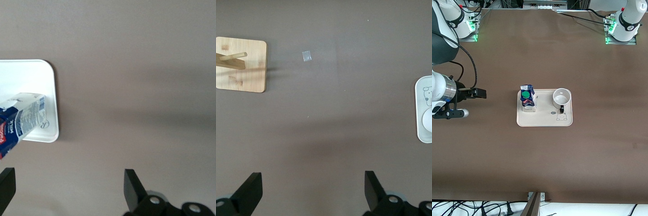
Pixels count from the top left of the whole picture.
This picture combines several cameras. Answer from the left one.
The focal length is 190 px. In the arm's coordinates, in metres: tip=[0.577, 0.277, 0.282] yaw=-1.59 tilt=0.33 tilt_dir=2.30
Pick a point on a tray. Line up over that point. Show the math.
Tray: at (25, 72)
Where the gripper would land: (107, 92)
Offset right in the picture ~ -0.203 m
Offset up in the picture ~ 0.041 m
Picture right, in the arm's axes = (cos(yaw), sin(yaw)) = (cos(-1.59), sin(-1.59)) = (-0.019, -1.000)
Picture up, in the arm's axes = (-sin(yaw), cos(yaw)) = (1.000, -0.019)
Move = offset right * picture right + offset up * picture up = -0.203 * (-0.019, -1.000) + 0.041 * (1.000, -0.019) = (0.045, 0.202) m
Target = tip + move = (0.577, 0.277) + (0.045, 0.202) = (0.622, 0.479) m
Distance to move = sqrt(0.045**2 + 0.202**2) = 0.207 m
Lined up before moving (within 0.02 m)? 0.207 >= 0.02, so no
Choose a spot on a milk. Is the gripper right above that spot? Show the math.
Milk: at (2, 131)
Where the gripper would land: (107, 92)
Offset right in the picture ~ -0.165 m
Offset up in the picture ~ -0.037 m
Picture right, in the arm's axes = (cos(yaw), sin(yaw)) = (cos(-1.59), sin(-1.59)) = (-0.019, -1.000)
Picture up, in the arm's axes = (-sin(yaw), cos(yaw)) = (1.000, -0.019)
Move = offset right * picture right + offset up * picture up = -0.165 * (-0.019, -1.000) + (-0.037) * (1.000, -0.019) = (-0.034, 0.166) m
Target = tip + move = (0.577, 0.277) + (-0.034, 0.166) = (0.543, 0.443) m
Distance to move = sqrt((-0.034)**2 + 0.166**2) = 0.169 m
Lined up (within 0.02 m)? 0.169 >= 0.02, so no
